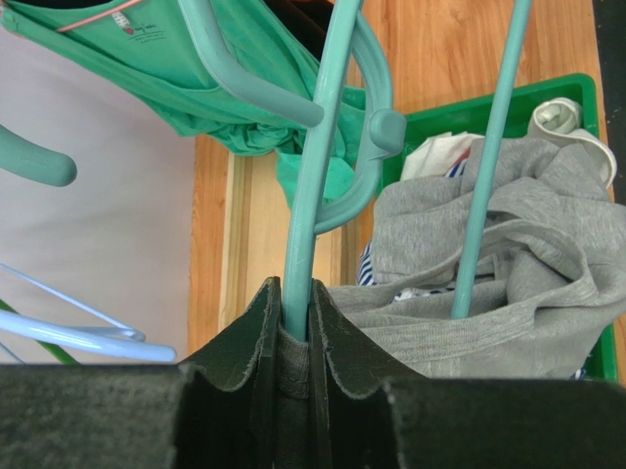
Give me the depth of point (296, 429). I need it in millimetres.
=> 101
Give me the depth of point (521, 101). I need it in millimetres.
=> 491
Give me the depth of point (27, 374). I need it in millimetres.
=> 32
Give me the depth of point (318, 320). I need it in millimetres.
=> 105
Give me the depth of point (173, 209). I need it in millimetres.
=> 837
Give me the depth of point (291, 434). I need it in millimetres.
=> 100
